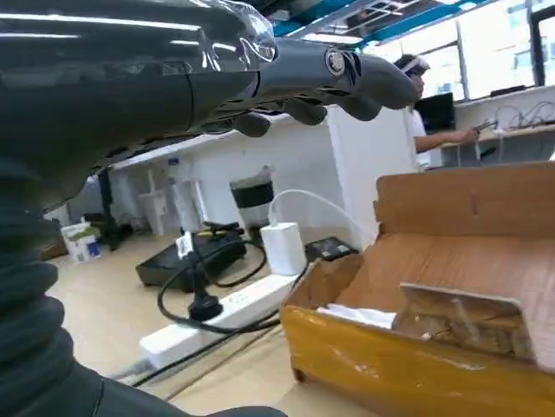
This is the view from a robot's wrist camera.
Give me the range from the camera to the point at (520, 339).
~149 millimetres
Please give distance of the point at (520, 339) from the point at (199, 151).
~1013 millimetres
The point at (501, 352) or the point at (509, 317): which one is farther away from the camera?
the point at (501, 352)
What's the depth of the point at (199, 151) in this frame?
~1085 millimetres
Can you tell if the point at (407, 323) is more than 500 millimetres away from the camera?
no
